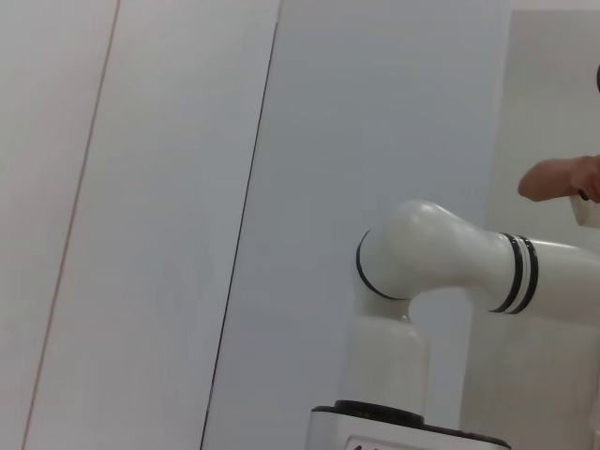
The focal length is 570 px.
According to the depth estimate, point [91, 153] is 57.9 cm from the camera.
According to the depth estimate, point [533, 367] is 165.6 cm from the camera.
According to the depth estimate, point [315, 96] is 95.4 cm from the camera.
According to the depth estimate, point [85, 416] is 62.0 cm from the camera.
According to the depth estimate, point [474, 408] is 166.8 cm from the camera.
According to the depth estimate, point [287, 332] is 89.6 cm from the camera.
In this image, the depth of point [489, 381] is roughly 166.7 cm.
